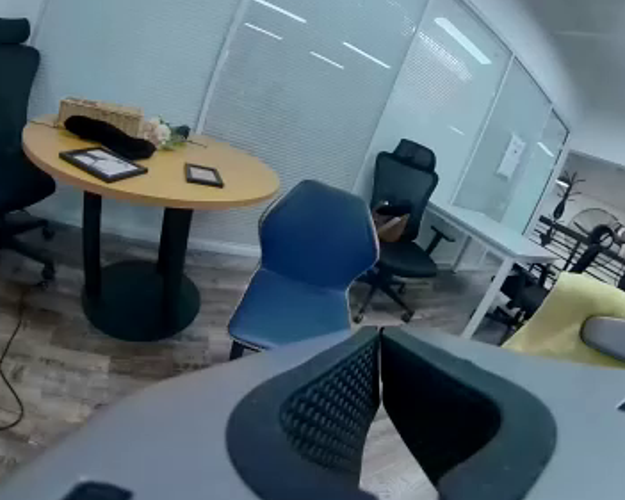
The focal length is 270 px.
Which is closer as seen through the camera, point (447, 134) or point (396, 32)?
point (396, 32)

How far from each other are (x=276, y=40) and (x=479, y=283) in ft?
9.754

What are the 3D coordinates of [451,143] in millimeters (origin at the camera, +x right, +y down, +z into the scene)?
(1141, -876, 1908)

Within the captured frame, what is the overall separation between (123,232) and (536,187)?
170.00 inches

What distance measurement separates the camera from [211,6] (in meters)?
1.032

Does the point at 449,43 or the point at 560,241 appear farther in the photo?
the point at 560,241

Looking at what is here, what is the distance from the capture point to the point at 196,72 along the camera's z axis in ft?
3.976

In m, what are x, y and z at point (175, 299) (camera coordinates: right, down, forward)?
(-0.569, 0.216, 1.121)

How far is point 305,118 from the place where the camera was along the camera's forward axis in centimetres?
150.0

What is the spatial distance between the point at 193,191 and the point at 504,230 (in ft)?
7.624

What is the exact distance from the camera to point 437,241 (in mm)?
1692

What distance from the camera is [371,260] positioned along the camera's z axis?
3.302ft

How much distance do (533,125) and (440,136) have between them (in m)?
1.493

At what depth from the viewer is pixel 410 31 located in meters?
1.320

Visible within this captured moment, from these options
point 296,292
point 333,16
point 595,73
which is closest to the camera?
point 296,292

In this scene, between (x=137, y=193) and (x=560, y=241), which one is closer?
(x=137, y=193)

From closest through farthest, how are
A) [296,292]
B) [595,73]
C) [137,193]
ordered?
[137,193] → [296,292] → [595,73]

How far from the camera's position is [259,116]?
4.685 ft

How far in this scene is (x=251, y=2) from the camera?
41.95 inches

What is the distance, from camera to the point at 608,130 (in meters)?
1.968

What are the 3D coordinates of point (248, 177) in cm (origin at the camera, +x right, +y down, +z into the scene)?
(-25.1, -27.2, 101.6)

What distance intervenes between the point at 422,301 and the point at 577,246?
227.6 cm

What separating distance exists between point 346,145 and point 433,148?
2.568 ft
